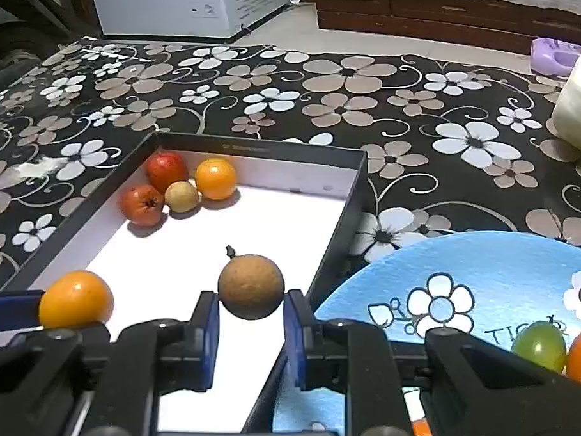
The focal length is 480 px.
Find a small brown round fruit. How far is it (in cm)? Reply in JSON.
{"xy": [252, 285], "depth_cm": 14.4}
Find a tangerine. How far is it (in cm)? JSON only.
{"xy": [78, 299], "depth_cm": 20.2}
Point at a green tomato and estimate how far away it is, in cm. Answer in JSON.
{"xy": [539, 342], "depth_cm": 18.2}
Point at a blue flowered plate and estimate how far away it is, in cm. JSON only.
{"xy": [486, 285], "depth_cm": 23.6}
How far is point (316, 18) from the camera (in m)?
2.054
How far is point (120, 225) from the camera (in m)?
0.350
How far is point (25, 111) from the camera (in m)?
0.584
